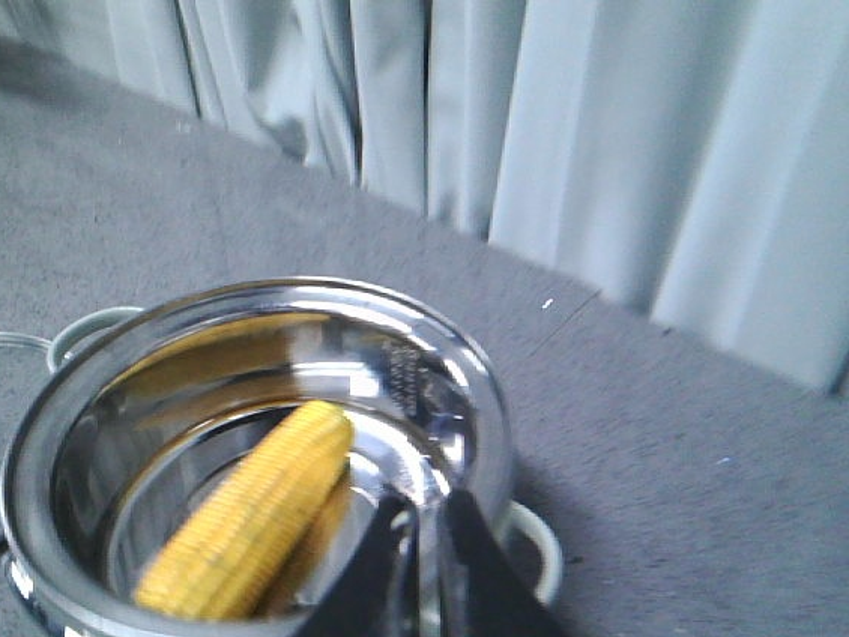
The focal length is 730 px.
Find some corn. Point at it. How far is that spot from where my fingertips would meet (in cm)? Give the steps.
Where the fingertips would meet: at (426, 544), depth ~ 11.7 cm
Corn: at (211, 574), depth ~ 33.1 cm
Forward = object depth - fingertip depth = 33.1 - 11.7 = 21.4 cm
Right of the fingertips ~ -9.5 cm
Down from the fingertips ~ 7.1 cm
Straight-line distance = sqrt(forward**2 + right**2 + down**2) = sqrt(21.4**2 + (-9.5)**2 + 7.1**2) = 24.5 cm
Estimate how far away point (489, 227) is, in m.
0.724
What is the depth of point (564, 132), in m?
0.592
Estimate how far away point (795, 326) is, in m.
0.555
